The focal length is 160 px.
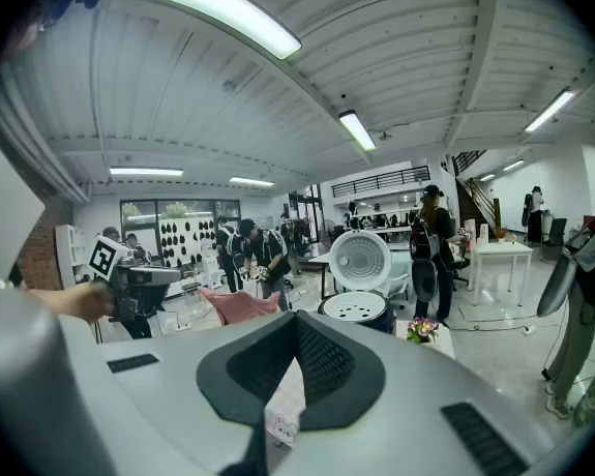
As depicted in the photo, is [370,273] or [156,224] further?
[156,224]

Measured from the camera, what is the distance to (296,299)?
2.837 metres

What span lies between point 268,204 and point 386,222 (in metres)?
3.696

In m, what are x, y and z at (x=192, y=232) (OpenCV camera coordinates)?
(-2.946, -0.156, 3.949)

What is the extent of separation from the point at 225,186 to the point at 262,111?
3308mm

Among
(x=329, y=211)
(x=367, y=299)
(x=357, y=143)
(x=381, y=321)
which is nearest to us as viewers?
(x=381, y=321)

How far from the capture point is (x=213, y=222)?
4403 millimetres

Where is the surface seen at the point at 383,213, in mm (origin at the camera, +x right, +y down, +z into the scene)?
(2013, -569, 3374)

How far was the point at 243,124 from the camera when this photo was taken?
1.914 metres

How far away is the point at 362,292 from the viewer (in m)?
0.611

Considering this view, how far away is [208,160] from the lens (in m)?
2.573

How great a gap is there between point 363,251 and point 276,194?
492.8cm

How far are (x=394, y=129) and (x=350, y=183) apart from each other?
2.569m

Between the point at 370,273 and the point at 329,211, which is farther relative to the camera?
the point at 329,211

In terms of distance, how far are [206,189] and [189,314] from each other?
3.322 meters

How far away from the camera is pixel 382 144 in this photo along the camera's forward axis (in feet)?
9.151

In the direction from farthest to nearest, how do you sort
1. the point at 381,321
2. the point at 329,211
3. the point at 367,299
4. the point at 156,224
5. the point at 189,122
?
the point at 329,211 → the point at 156,224 → the point at 189,122 → the point at 367,299 → the point at 381,321

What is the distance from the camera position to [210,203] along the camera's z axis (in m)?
4.337

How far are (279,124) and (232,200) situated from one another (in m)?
3.381

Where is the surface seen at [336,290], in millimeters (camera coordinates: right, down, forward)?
(734, 980, 2802)

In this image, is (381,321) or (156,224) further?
(156,224)

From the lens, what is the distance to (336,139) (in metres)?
2.565

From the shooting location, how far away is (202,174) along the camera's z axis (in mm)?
3269
